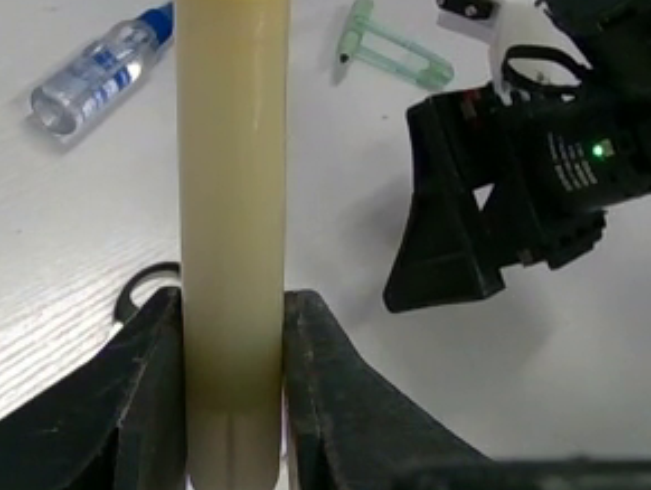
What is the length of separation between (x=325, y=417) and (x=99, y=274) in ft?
1.237

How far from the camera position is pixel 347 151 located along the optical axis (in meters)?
0.566

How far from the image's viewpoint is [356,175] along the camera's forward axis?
0.559m

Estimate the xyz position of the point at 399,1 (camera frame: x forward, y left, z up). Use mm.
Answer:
(675, -56, 189)

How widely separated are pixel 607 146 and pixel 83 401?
0.356 m

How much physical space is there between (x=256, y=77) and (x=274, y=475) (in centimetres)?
5.1

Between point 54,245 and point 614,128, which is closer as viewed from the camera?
point 614,128

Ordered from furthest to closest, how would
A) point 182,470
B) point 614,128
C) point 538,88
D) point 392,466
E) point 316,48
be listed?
point 316,48 > point 538,88 > point 614,128 > point 182,470 > point 392,466

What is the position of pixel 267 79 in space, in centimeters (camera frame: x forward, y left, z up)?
(10.6, 0.7, 2.0)

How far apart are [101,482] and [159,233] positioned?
41.3cm

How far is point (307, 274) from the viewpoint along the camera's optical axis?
0.502 metres

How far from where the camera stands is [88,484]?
0.068 m

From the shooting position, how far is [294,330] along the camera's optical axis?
12.1cm

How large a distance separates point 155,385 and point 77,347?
34.1 cm

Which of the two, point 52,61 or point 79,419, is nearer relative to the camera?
point 79,419

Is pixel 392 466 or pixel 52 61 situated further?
pixel 52 61

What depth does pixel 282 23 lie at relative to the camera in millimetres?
105

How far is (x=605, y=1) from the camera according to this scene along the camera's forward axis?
1.140ft

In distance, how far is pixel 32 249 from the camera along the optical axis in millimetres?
439

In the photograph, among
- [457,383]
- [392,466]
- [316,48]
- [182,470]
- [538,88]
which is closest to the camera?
[392,466]

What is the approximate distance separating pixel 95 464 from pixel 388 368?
0.422m

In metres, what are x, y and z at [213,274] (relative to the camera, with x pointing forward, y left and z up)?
(0.115, 0.015, -0.004)

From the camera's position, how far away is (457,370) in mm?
509
